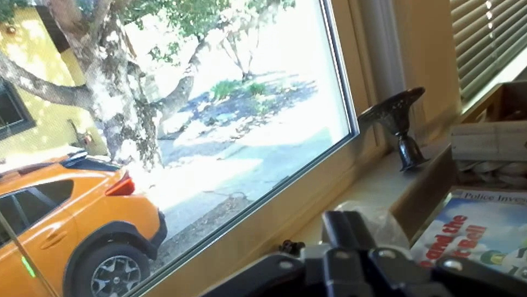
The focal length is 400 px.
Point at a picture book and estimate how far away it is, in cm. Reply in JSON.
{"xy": [514, 237], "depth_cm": 38.8}
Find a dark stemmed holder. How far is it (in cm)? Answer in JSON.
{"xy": [388, 112], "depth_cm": 52.1}
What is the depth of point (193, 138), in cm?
43.0
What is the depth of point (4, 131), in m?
0.310
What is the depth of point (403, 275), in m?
0.112
